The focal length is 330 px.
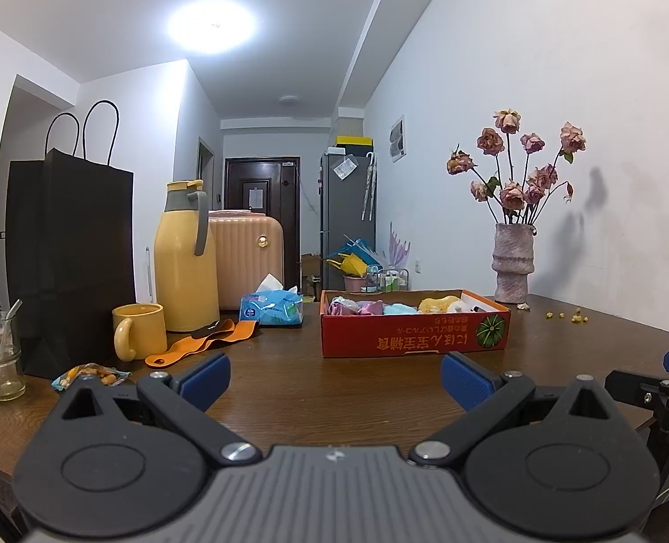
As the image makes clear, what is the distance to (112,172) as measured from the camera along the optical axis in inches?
18.59

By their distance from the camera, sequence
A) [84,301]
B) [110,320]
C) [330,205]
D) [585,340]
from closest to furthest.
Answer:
[84,301] → [110,320] → [585,340] → [330,205]

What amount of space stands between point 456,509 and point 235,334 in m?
0.62

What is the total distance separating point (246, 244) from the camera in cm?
78.0

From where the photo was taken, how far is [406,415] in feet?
1.11

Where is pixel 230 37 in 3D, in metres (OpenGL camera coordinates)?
(-0.939, 2.097, -2.327)

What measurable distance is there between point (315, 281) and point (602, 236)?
3677mm

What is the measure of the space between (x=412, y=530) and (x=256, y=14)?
297.4cm

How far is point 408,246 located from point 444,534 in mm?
2526

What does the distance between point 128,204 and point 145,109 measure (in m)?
2.87

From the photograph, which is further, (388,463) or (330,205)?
(330,205)

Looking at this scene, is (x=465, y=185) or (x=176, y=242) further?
(x=465, y=185)

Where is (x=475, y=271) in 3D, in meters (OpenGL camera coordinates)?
(0.690, 0.002, -1.520)

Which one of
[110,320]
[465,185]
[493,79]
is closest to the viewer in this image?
[110,320]

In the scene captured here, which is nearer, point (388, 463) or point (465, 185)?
point (388, 463)

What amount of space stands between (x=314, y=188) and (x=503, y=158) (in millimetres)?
4051

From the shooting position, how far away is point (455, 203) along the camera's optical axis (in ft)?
5.58

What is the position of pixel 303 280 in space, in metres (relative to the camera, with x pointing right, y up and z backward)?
(-0.460, -0.128, -4.939)

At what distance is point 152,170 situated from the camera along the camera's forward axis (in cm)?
263.9

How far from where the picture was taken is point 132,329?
44.7 centimetres

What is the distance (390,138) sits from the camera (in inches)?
108.90

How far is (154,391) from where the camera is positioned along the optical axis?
3.12 inches

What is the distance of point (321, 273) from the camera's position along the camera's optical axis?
3.67m
